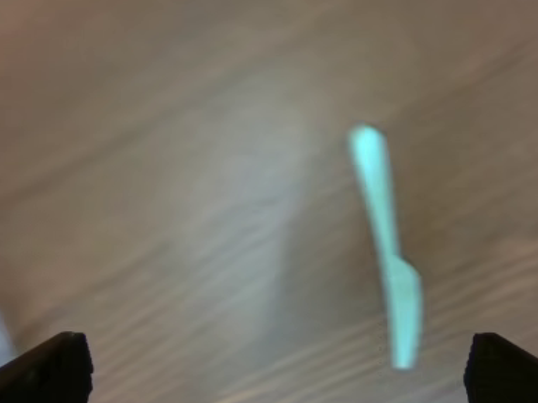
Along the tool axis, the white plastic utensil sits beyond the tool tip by 0.199 meters.
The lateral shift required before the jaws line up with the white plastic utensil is 0.092 meters to the right.
